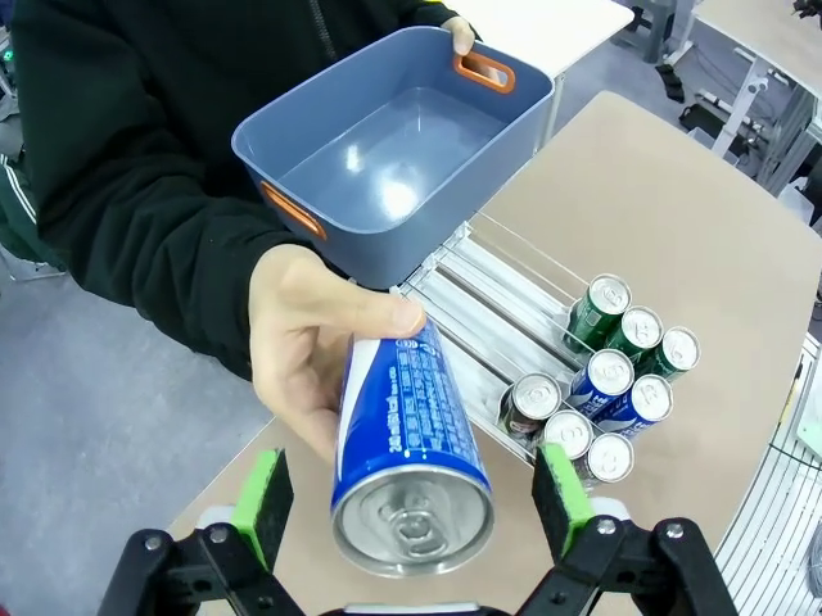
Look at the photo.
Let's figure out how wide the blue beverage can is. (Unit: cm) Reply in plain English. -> The width of the blue beverage can is 4.2 cm.
